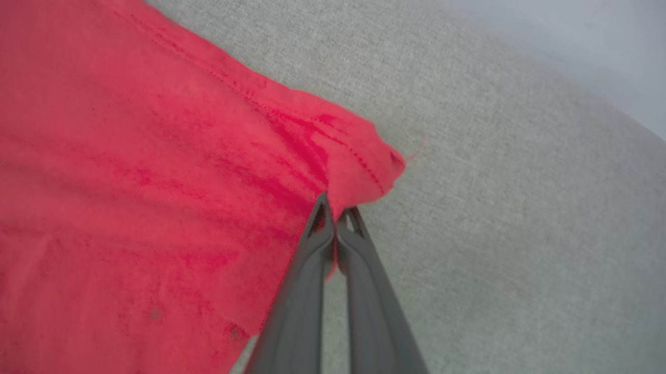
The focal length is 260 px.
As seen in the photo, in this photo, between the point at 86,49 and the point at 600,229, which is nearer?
the point at 86,49

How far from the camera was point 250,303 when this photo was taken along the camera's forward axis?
0.132 m

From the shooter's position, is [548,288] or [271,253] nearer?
[271,253]

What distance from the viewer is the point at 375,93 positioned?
15.8 centimetres

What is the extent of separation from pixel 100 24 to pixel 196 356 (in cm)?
19.2

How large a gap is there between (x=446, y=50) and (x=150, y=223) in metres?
0.211

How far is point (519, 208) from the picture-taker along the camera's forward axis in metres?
0.162

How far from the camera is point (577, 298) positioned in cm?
16.2

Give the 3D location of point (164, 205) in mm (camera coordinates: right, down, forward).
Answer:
(-88, 12, 132)

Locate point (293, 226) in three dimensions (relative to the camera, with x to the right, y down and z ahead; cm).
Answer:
(-2.1, 2.4, 14.0)

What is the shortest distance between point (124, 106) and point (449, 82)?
0.645ft

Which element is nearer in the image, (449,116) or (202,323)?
(202,323)

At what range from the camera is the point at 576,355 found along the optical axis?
0.159m

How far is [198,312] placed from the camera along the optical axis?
130mm

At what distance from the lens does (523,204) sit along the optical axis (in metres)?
0.163

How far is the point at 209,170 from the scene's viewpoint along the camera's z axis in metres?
0.138

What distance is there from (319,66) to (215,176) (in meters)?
0.090

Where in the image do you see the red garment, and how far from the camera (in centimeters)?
[129,182], 13.2 centimeters
